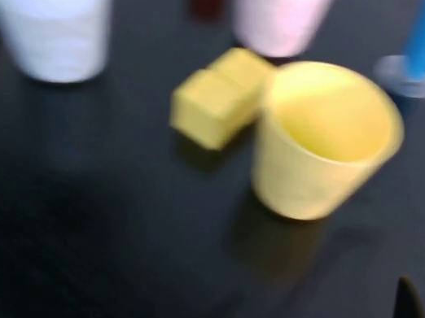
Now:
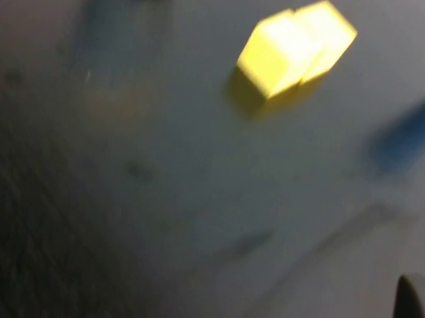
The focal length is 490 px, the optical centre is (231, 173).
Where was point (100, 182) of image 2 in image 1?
[80, 316]
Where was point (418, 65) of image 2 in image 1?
hidden
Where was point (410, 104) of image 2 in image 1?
hidden
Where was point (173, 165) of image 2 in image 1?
[144, 278]
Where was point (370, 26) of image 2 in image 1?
hidden
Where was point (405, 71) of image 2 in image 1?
hidden
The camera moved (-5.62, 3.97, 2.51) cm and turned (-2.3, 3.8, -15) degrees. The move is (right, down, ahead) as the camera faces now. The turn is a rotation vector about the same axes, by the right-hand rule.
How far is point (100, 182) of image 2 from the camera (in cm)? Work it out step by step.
Same point in image 1: (80, 316)
Lens distortion: small
Without the rotation = (80, 316) rotated by (2.3, -3.8, 15) degrees = (15, 250)
Shift in x = 15 - 100 = -85 px
Pixels from centre = 15 - 231 = -216 px
Depth = (focal length × move right - pixels from centre × move ahead) / shift = (490 × (-5.62) - (-216) × 2.51) / (-85) = (-2753.8 - (-542.16)) / (-85) = -2211.64 / (-85) = 26.0 cm
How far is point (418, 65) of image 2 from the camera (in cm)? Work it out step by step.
Same point in image 1: hidden, so can't triangulate
Estimated depth ≈ 43.4 cm
